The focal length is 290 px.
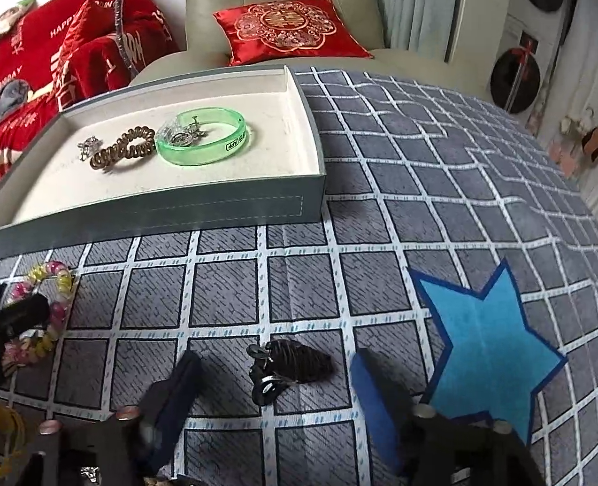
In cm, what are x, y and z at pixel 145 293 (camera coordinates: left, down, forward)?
(8.1, 2.5, 13.5)

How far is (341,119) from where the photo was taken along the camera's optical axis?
0.850 ft

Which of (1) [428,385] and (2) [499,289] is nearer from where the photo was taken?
(1) [428,385]

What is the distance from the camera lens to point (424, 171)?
21.5cm

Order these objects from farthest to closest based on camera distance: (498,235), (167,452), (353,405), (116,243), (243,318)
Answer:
1. (498,235)
2. (116,243)
3. (243,318)
4. (353,405)
5. (167,452)

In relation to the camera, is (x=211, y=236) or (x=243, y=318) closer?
(x=243, y=318)

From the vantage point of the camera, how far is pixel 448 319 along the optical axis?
5.33 inches

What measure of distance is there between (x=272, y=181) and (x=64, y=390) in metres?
0.15

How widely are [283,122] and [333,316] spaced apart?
0.18m

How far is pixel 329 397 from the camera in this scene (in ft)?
0.36

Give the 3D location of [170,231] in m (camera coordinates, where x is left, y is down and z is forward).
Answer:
(0.076, -0.009, 0.160)

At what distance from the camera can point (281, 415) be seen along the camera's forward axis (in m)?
0.10

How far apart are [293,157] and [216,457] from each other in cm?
19.5

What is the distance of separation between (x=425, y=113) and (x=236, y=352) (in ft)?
1.05

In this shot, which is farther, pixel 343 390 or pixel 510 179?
pixel 510 179

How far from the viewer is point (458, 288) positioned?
0.486 ft

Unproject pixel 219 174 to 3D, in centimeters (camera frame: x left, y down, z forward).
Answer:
(5.4, -4.9, 19.3)

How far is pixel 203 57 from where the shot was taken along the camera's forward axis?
688 millimetres

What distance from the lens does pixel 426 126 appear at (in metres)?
0.27

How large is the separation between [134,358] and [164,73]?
0.69 metres

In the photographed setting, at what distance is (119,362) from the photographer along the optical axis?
0.363ft

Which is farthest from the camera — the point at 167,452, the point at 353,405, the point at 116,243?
the point at 116,243

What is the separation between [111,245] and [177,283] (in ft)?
0.20
